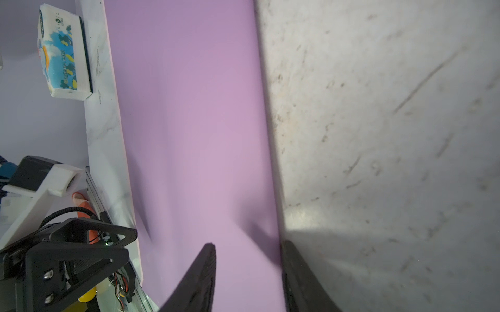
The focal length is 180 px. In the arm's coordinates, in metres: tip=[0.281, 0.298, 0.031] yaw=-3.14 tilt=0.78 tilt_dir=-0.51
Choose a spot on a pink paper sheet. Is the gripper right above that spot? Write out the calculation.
Pink paper sheet: pixel (186, 62)
Spot straight below the gripper: (259, 239)
Error right in the image ≈ -0.058 m
Error up in the image ≈ 0.105 m
Image right, in the arm's axes = (cos(yaw), sin(yaw)) = (cos(-3.14), sin(-3.14)) = (-1.000, -0.002)
Image up, in the arm's axes = (-sin(yaw), cos(yaw)) = (0.002, -1.000)
Move = error right · image right + error up · image up = -0.058 · (-1.000, -0.002) + 0.105 · (0.002, -1.000) = (0.058, -0.105) m
Target = tip + move = (0.281, 0.298) + (0.058, -0.105) = (0.339, 0.193) m
Distance to move = √(0.058² + (-0.105)²) = 0.120 m
Lined up (within 0.02 m)? 0.120 ≥ 0.02, so no
